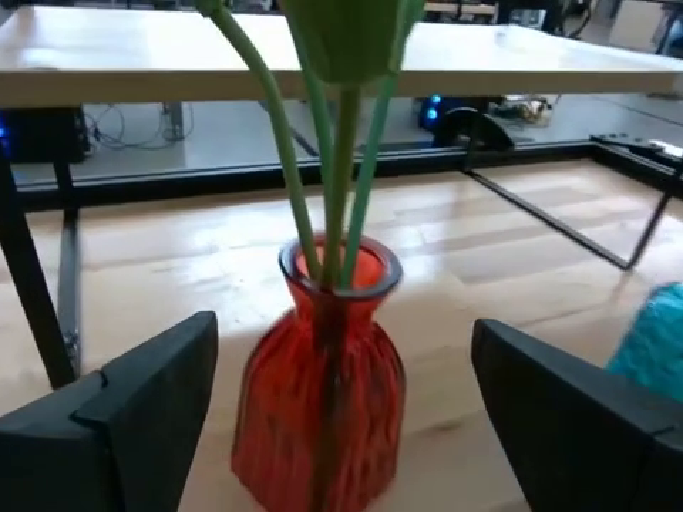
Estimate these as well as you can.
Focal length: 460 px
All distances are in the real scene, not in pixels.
Measured point to point, point column 40, row 105 and point column 276, row 255 are 21 cm apart.
Point column 101, row 118 and point column 201, row 94 sit about 313 cm from each other.
In camera coordinates, point column 101, row 118 has a depth of 281 cm.
Point column 464, row 162 and point column 650, row 266 differ in depth, and the closer of them is point column 650, row 266.
The camera is separated from point column 40, row 105 by 15 cm.
In this image, the depth of point column 668, row 417 is roughly 7 cm.
Measured from the camera, point column 201, row 94 is 17 cm away.
In camera coordinates, point column 276, row 255 has a depth of 34 cm.
